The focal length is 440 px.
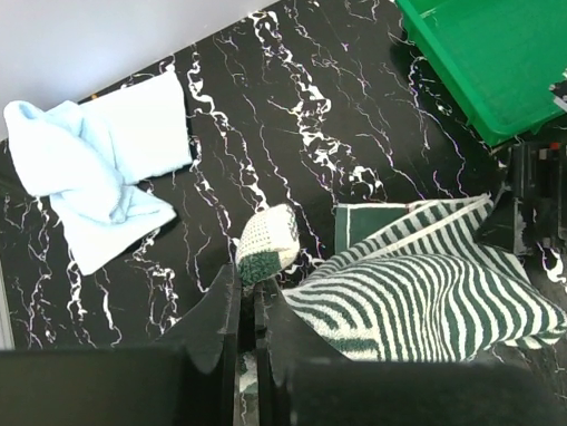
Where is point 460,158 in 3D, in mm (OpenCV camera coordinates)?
(218, -67, 550)

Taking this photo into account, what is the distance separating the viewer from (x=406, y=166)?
0.559 meters

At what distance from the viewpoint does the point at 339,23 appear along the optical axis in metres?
0.643

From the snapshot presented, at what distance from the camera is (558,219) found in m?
0.383

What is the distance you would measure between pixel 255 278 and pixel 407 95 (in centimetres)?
51.1

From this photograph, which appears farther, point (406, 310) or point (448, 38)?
point (448, 38)

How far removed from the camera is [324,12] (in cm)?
65.4

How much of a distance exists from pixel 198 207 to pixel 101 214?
126 mm

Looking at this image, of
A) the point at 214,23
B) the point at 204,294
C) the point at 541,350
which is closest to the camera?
the point at 204,294

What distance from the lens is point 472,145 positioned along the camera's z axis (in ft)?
1.813

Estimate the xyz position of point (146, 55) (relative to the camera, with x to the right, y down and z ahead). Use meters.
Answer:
(-0.213, -0.244, 0.663)

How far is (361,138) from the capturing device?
1.906ft

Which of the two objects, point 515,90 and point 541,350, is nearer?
point 541,350

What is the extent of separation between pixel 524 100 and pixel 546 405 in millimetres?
614

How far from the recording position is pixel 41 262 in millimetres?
605

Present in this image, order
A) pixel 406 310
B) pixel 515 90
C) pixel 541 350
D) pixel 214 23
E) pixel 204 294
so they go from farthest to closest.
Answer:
pixel 214 23, pixel 515 90, pixel 541 350, pixel 406 310, pixel 204 294

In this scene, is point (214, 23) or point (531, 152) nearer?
point (531, 152)

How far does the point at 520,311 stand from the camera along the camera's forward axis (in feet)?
1.290

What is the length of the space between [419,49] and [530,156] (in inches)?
10.89

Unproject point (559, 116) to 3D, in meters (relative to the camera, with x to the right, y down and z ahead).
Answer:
(0.334, -0.117, 0.545)

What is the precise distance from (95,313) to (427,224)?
442 mm

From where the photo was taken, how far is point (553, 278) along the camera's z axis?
0.491 m

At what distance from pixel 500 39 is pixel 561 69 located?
8.4cm
